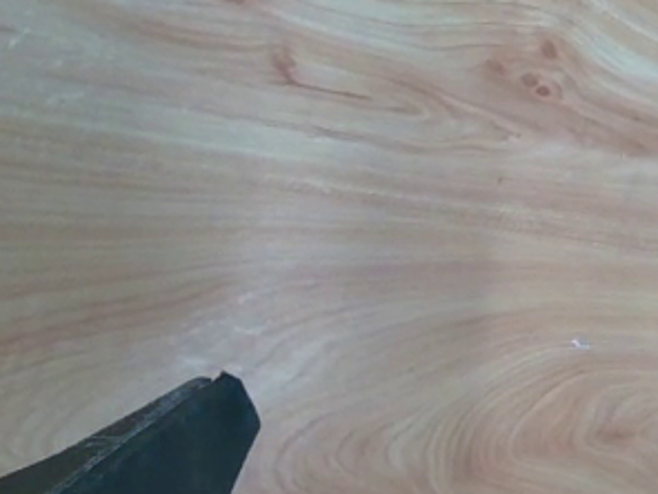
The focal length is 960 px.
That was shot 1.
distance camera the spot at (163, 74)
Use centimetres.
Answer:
~22.0cm.
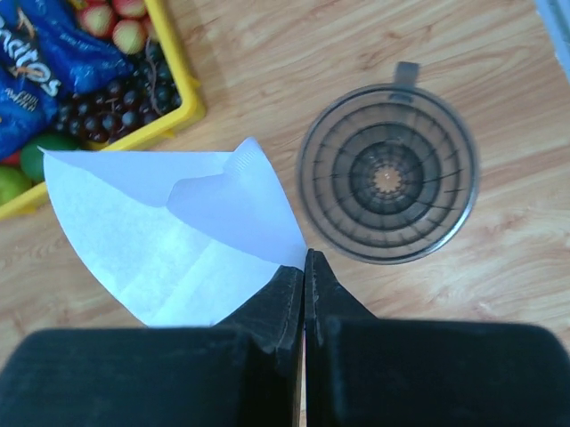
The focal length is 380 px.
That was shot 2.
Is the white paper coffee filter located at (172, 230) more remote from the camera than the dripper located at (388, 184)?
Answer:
Nope.
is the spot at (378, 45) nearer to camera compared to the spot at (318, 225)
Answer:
Nope.
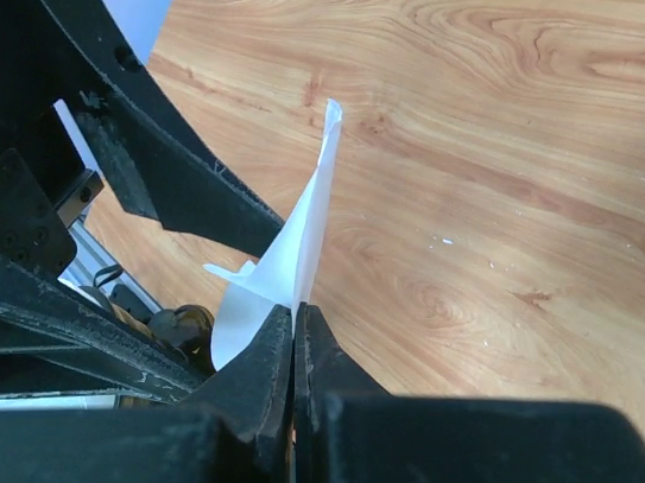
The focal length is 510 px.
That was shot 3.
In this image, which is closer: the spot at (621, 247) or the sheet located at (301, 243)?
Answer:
The sheet located at (301, 243).
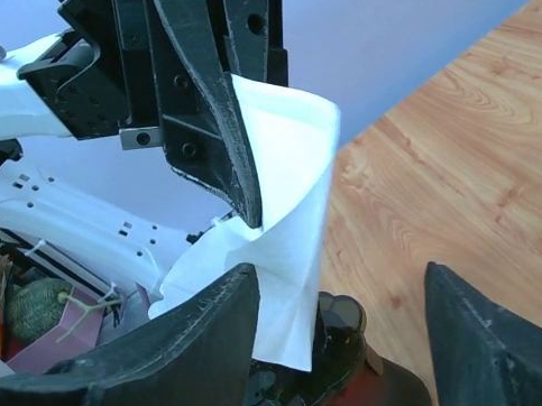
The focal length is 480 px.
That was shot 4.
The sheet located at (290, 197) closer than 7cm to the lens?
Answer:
Nope.
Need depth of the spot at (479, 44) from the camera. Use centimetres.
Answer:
~73.9cm.
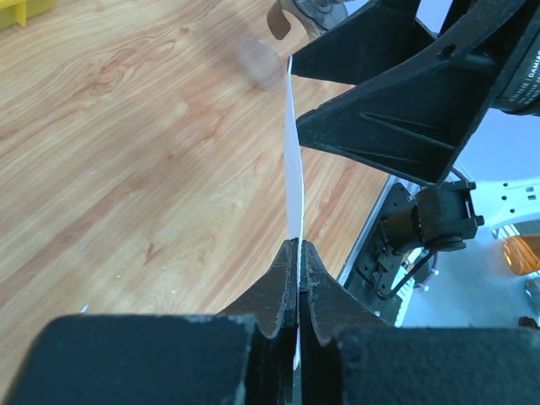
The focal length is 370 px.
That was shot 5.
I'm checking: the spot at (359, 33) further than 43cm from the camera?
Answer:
Nope.
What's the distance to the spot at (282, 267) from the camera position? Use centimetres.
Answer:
~10.9cm.
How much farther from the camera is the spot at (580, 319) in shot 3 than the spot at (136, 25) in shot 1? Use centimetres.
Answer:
10.7cm.
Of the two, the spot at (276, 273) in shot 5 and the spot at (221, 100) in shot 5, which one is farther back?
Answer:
The spot at (221, 100) in shot 5.
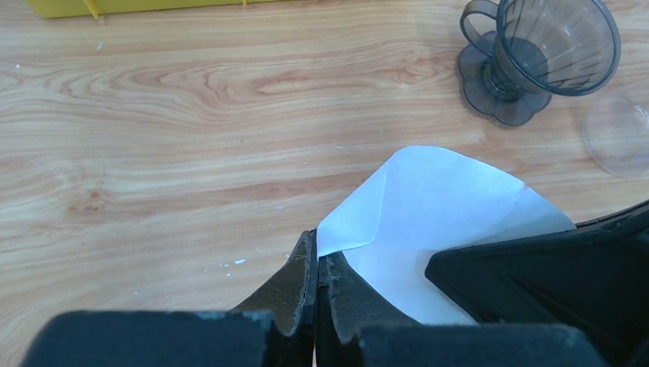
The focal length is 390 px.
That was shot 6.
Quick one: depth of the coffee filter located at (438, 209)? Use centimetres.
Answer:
~14.6cm.
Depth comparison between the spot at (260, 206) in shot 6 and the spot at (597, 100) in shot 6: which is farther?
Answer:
The spot at (597, 100) in shot 6.
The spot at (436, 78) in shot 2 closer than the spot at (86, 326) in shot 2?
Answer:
Yep.
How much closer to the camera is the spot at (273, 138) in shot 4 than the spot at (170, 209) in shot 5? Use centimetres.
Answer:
23.3cm.
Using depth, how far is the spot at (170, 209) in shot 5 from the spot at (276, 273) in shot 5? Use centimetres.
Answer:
~31.3cm.
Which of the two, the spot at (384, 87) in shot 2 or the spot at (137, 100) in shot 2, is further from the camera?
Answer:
The spot at (137, 100) in shot 2.
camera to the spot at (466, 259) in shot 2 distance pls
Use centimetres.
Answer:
~39.7cm.
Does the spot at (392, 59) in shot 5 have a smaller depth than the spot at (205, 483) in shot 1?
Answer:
Nope.
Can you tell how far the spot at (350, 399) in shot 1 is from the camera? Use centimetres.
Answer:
~24.5cm.
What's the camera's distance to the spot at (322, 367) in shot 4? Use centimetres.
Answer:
~31.2cm.
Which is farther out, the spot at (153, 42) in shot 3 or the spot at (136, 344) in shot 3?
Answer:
The spot at (153, 42) in shot 3.
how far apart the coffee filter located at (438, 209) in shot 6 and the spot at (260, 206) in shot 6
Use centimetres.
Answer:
~20.0cm.
